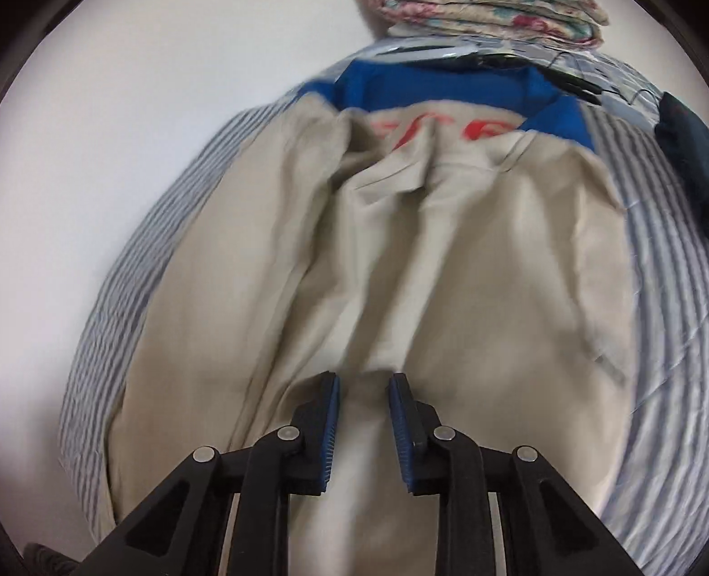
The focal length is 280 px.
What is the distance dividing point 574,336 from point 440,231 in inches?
3.57

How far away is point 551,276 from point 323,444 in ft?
0.42

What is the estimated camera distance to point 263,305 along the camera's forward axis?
146 millimetres

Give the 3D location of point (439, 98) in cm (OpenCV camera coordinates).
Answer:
(8.7, -20.1, 23.4)

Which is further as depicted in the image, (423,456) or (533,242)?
(533,242)

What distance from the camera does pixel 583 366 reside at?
95 mm

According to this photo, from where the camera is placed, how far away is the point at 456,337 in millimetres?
120

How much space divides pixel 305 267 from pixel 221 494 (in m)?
0.12

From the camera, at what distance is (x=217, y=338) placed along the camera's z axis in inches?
5.32

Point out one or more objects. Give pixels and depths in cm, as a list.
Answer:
- jacket (401, 266): 14.4 cm

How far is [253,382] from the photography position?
13.0 centimetres

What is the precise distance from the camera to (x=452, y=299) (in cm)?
12.8

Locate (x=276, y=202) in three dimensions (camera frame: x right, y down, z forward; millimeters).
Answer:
(-50, -55, 167)

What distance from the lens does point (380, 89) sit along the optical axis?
0.28 meters

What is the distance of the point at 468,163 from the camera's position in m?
0.16

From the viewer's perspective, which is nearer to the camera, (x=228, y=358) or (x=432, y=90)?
(x=228, y=358)

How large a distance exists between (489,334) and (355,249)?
81 mm

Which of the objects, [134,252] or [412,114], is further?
[134,252]
